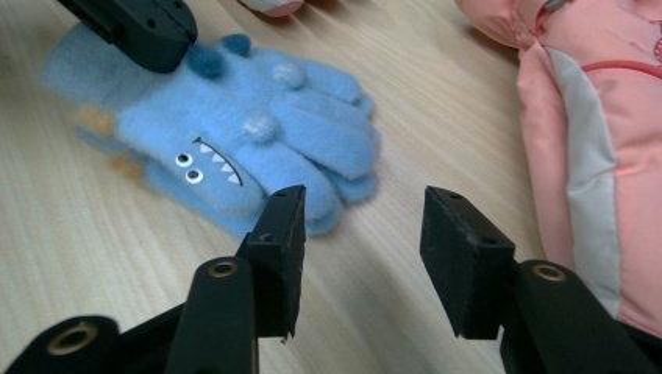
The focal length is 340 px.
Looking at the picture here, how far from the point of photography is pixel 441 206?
3.36 inches

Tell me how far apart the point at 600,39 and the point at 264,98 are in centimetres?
12.1

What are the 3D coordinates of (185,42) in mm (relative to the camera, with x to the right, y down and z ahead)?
(-51, -51, 119)

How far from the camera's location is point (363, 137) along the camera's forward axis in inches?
5.54

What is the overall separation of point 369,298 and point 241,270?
0.076 meters

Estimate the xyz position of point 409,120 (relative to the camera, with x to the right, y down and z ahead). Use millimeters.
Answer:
(39, -33, 166)

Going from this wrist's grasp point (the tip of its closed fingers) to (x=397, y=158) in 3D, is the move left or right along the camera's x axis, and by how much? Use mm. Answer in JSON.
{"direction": "right", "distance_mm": 22}

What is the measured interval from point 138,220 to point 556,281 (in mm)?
152

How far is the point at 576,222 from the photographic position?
0.110m

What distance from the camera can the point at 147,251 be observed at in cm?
14.2

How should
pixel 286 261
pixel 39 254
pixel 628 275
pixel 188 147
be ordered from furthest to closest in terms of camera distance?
pixel 39 254 → pixel 188 147 → pixel 628 275 → pixel 286 261

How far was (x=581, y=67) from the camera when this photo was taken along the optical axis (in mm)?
118

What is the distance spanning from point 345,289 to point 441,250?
0.187 ft

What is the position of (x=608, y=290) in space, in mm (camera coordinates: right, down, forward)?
(82, 30, 99)

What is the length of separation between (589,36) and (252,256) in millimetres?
136

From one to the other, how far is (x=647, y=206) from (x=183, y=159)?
0.146m

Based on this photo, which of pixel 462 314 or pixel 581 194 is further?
pixel 581 194

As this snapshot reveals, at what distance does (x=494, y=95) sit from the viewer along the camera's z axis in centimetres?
17.1

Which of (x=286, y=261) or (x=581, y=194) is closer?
(x=286, y=261)

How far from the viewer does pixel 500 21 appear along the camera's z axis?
0.525 feet

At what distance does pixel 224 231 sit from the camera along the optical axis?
14.4cm

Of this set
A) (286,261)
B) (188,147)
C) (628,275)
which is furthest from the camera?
(188,147)

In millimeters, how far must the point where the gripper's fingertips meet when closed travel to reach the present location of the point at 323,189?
21

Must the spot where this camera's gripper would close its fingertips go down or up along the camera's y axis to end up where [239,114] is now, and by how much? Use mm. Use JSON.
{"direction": "up", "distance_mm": 35}

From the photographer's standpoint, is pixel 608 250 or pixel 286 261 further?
pixel 608 250

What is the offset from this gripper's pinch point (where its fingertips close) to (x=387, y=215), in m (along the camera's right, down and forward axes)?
(0.016, 0.004, 0.032)

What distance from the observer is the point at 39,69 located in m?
0.194
